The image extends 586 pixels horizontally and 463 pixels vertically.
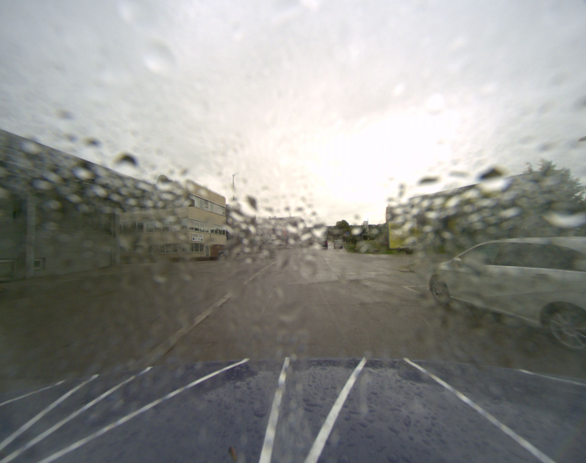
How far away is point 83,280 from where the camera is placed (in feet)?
35.6

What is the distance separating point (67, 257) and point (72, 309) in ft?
33.1

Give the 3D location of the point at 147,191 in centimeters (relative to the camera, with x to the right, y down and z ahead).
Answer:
(-887, -239, 1392)

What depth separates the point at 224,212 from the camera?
38196mm

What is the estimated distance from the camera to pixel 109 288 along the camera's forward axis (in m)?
8.40

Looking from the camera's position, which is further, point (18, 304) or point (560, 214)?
point (560, 214)

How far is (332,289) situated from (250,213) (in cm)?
4285

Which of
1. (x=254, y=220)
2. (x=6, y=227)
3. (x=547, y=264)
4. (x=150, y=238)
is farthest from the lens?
(x=254, y=220)

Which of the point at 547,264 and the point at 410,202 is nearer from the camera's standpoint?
the point at 547,264

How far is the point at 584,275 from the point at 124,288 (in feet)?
37.9

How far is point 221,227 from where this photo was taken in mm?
38913

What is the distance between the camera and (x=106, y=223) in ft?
50.3

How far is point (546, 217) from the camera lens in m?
13.0

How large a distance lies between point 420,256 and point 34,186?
1164 inches

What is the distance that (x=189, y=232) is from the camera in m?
28.6

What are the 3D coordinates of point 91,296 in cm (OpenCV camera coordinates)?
(-655, 212, 727)

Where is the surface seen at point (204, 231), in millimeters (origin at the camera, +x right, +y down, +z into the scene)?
(-13074, 50, 33671)

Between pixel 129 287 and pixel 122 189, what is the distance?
7.57 meters

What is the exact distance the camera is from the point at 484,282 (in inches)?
175

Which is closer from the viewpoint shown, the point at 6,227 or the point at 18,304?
the point at 18,304

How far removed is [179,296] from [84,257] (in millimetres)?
11571

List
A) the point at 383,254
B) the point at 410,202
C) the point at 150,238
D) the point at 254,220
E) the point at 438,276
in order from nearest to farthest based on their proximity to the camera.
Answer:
the point at 438,276
the point at 383,254
the point at 150,238
the point at 410,202
the point at 254,220

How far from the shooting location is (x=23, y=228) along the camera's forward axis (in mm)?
11126
